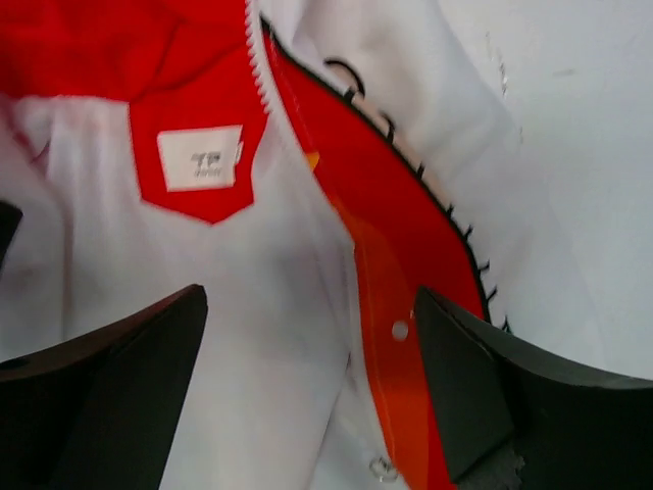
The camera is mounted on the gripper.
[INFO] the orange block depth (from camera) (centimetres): Not in view.
